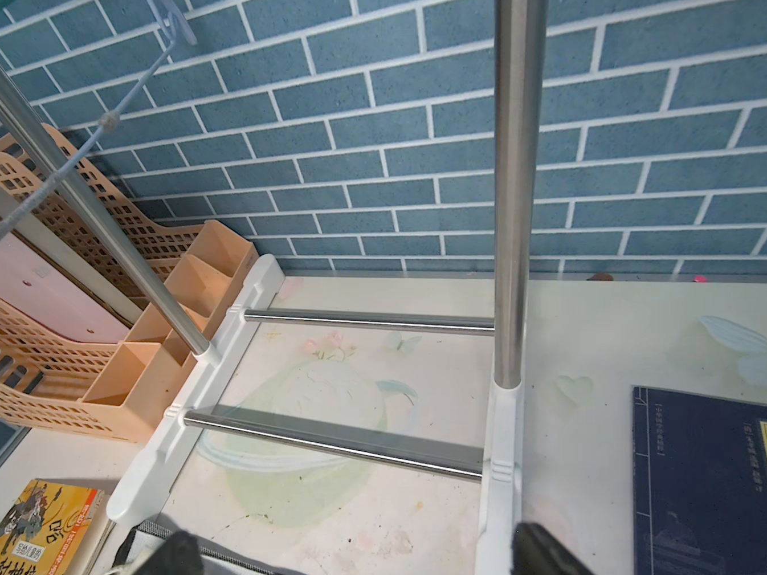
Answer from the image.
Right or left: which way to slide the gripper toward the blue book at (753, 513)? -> From what I can see, right.
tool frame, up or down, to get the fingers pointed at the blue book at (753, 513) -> Go down.
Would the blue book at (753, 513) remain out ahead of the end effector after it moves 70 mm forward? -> yes
